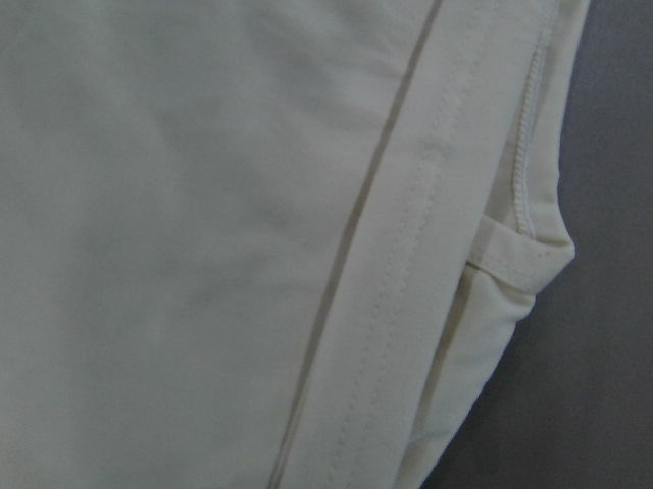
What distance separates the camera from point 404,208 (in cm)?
16.0

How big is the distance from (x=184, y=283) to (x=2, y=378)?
60 mm

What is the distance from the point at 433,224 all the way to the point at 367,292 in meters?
0.032

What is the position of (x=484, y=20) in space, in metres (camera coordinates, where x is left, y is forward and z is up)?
(-0.056, 0.170, 0.080)

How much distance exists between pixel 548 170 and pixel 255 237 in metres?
0.106

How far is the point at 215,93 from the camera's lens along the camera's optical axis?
0.160 meters

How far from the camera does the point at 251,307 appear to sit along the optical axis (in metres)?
0.153

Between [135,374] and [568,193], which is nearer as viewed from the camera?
[135,374]

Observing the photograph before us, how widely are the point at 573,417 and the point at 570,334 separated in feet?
0.091

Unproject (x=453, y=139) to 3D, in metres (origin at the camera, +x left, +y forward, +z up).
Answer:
(-0.044, 0.164, 0.036)

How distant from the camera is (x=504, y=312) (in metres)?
0.160

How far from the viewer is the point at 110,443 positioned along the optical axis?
0.470 ft

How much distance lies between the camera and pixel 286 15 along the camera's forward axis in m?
0.166

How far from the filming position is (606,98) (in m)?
0.176

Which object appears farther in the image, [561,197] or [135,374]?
[561,197]

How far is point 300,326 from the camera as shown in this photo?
0.154 metres

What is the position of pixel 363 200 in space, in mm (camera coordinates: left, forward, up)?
(-12, 160, 15)

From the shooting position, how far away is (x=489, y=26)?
6.68 inches

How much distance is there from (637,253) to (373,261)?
0.097 m

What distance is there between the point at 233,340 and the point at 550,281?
0.363 ft
